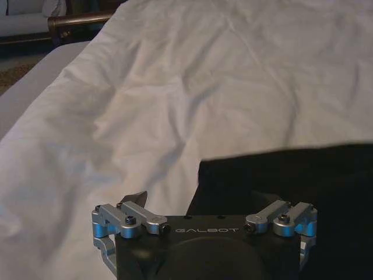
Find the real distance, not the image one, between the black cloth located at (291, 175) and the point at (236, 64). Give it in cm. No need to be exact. Roughly 32 cm
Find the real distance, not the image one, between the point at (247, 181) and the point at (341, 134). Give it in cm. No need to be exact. Roughly 16 cm
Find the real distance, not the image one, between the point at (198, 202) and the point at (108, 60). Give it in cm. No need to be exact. Roughly 46 cm
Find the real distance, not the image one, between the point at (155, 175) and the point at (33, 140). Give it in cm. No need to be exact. Roughly 16 cm
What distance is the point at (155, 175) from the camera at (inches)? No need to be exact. Roughly 12 in
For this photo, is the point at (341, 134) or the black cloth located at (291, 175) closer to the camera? The black cloth located at (291, 175)
